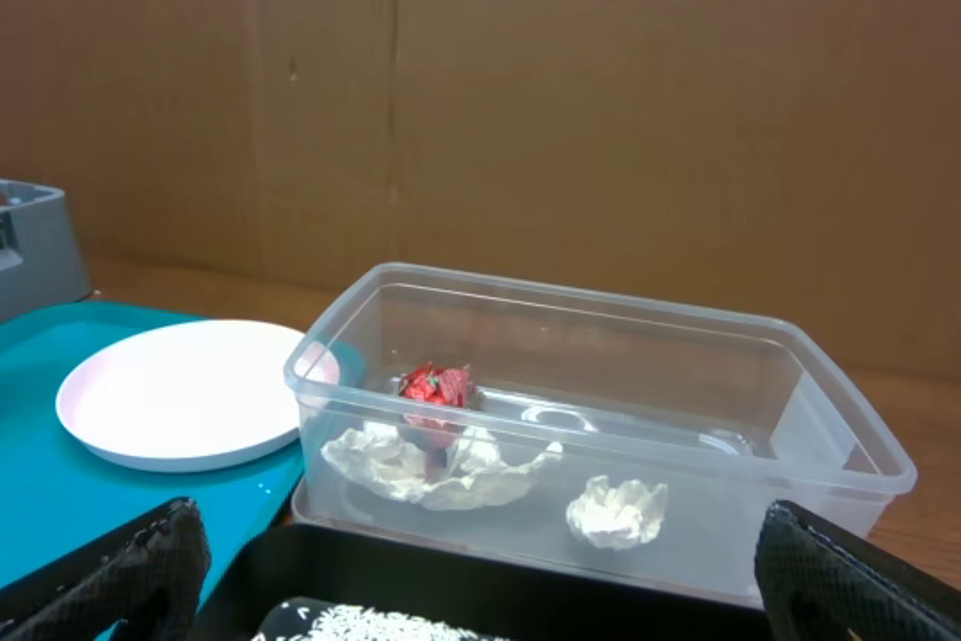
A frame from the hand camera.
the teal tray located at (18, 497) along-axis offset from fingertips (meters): 0.183
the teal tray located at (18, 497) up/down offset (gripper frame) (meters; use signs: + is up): -0.160
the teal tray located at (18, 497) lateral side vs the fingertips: left
